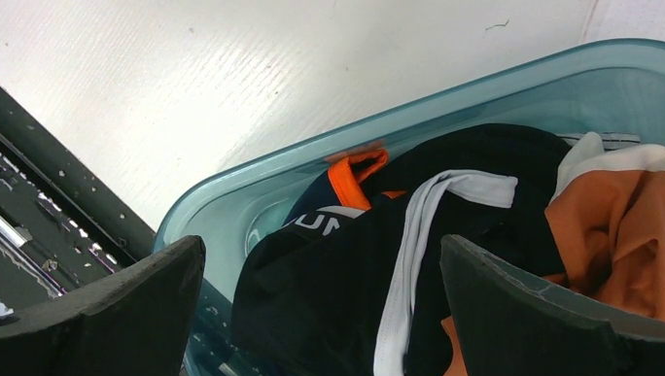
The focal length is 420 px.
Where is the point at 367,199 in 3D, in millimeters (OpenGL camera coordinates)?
(24, -8, -288)

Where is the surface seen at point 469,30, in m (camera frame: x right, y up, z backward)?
(0.100, 0.115, -0.311)

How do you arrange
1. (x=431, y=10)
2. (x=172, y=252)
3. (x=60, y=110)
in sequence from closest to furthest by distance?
(x=172, y=252)
(x=431, y=10)
(x=60, y=110)

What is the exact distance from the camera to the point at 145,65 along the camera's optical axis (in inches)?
13.50

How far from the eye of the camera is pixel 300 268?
240mm

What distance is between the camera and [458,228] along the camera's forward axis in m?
0.24

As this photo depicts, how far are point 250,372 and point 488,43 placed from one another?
0.34m

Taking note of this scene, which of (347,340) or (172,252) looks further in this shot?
(347,340)

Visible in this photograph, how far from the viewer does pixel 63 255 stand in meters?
0.37

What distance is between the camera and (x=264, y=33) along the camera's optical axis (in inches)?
12.93

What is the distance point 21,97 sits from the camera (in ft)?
1.18

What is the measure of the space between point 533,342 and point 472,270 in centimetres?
3.5

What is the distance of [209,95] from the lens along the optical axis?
1.117 feet

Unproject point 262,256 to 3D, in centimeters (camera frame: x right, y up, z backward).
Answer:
(-4.3, -4.1, -25.2)

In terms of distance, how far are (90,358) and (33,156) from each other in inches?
15.03

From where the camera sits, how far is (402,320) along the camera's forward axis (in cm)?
23.6

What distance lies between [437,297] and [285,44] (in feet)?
0.72

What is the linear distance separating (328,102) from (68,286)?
29.0cm

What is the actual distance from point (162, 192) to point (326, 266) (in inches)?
7.36

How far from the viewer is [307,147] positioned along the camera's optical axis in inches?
9.93

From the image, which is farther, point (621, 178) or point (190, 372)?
point (190, 372)

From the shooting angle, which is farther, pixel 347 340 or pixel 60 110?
pixel 60 110

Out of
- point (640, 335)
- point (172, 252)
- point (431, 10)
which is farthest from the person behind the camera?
point (431, 10)
